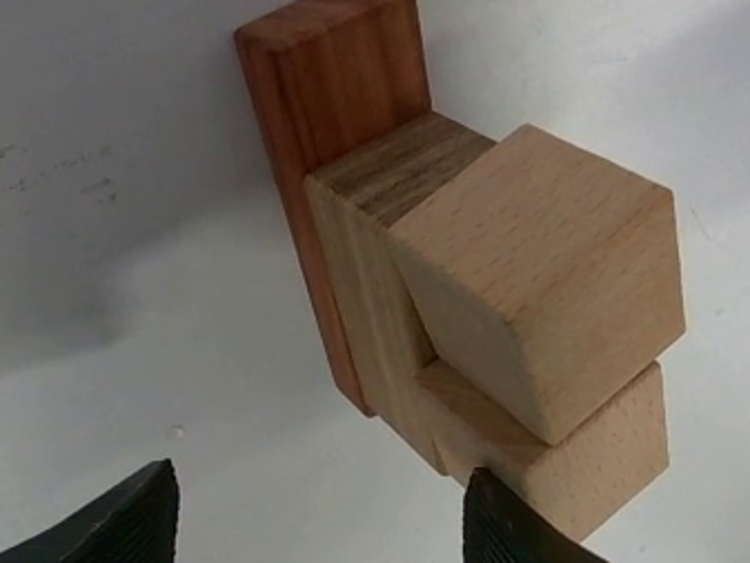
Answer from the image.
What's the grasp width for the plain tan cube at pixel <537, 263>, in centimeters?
4.3 centimeters
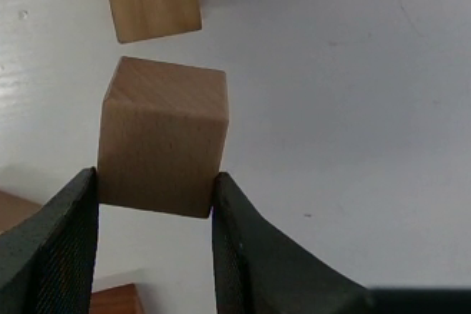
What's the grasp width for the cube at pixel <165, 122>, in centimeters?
2.9 centimeters
